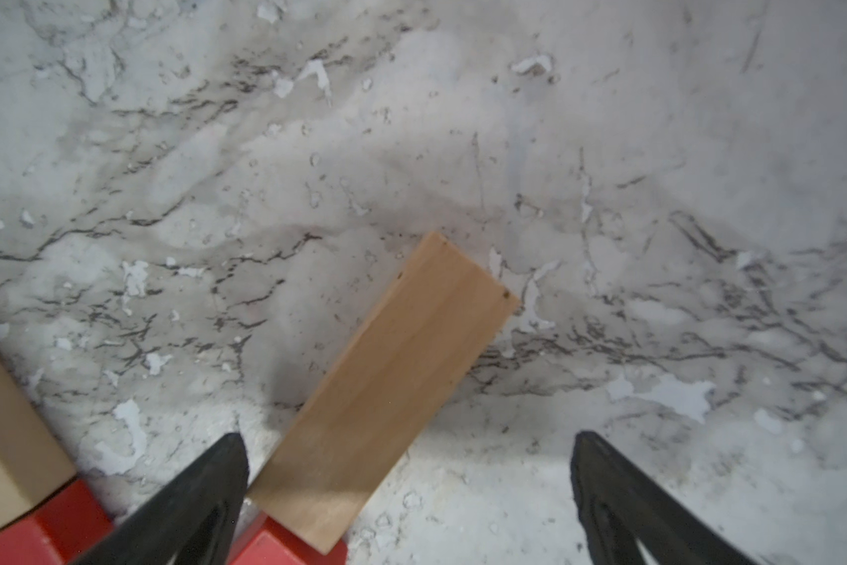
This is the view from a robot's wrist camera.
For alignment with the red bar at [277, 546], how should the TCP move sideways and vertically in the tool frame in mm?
Left: 36 millimeters; down: 23 millimeters.
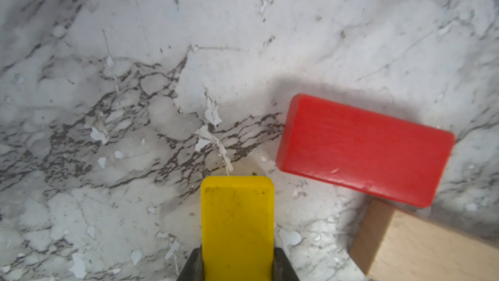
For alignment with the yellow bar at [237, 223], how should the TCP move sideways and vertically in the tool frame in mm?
Right: 2 millimeters; up: 24 millimeters.
